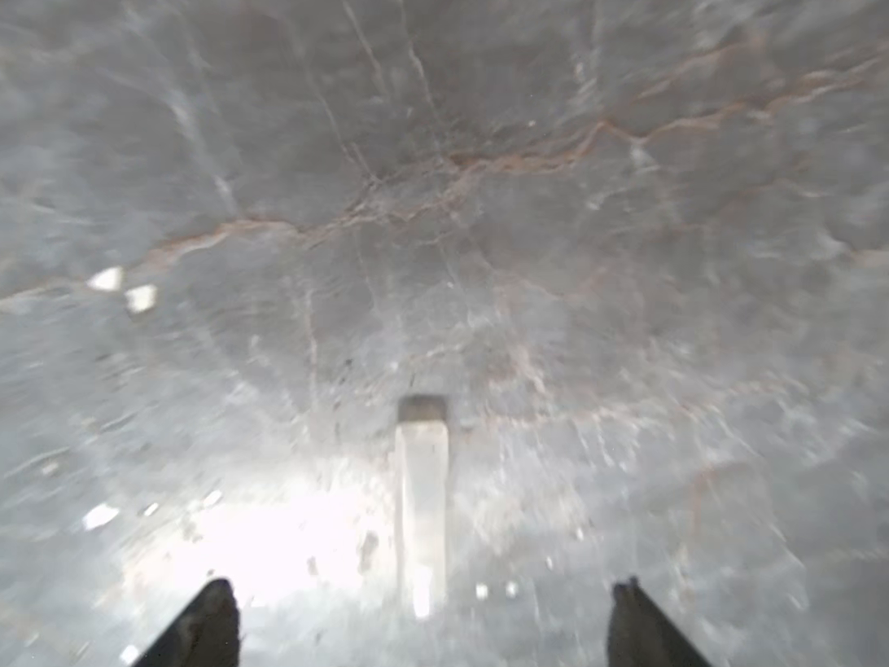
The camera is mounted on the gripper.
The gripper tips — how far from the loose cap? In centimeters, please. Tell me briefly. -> Around 3.4cm to the loose cap.
